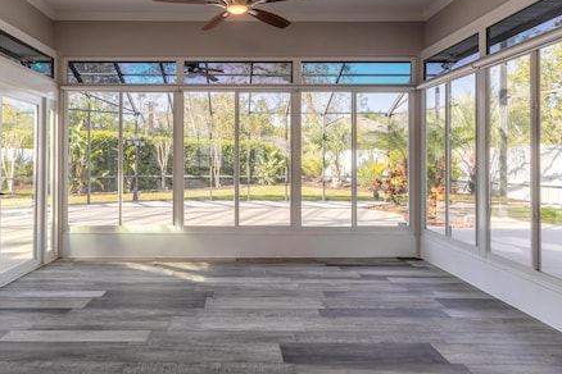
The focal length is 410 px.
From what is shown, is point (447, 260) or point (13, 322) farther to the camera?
point (447, 260)

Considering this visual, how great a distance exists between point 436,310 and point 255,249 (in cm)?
238

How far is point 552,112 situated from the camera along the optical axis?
3356mm

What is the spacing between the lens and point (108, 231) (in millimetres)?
5198

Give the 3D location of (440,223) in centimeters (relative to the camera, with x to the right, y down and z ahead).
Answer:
(187, 42, 514)

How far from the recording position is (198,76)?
5.18m

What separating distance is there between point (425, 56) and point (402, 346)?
12.2ft

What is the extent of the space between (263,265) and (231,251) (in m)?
0.56

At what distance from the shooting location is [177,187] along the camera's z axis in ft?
17.3

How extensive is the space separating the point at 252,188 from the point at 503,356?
10.8ft

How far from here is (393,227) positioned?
560cm

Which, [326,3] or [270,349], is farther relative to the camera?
[326,3]

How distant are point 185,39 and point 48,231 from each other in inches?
116

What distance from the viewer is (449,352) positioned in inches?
115

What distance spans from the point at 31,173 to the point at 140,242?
1548 millimetres

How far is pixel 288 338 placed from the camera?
3023 mm

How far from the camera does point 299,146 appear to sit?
5.40 metres

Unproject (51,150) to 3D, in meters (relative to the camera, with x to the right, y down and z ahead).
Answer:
(-2.85, -0.46, 4.90)

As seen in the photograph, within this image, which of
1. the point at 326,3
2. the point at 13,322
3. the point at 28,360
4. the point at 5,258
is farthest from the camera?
the point at 326,3

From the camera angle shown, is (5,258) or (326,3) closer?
(5,258)

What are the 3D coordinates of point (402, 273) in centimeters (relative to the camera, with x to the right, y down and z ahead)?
(132, 94, 481)

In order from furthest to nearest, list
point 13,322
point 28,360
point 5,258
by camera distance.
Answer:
1. point 5,258
2. point 13,322
3. point 28,360

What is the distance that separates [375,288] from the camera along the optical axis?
4.23m
